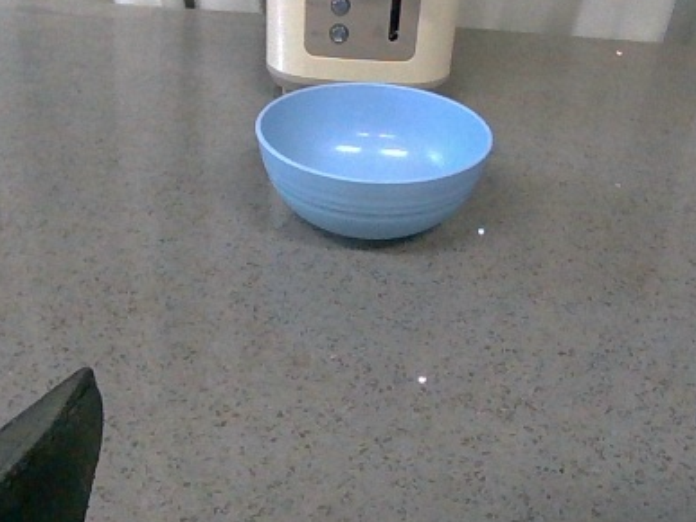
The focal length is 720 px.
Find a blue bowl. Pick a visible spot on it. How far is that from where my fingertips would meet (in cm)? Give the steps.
Where the fingertips would meet: at (389, 396), depth ≈ 10.2 cm
Blue bowl: at (373, 161), depth ≈ 48.2 cm
Forward = object depth - fingertip depth = 48.2 - 10.2 = 38.0 cm
Right of the fingertips ≈ 2.2 cm
Down from the fingertips ≈ -7.7 cm
Straight-line distance = sqrt(forward^2 + right^2 + down^2) = sqrt(38.0^2 + 2.2^2 + (-7.7)^2) = 38.8 cm
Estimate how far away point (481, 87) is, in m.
0.639
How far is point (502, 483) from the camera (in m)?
0.274
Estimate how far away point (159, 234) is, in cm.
41.3
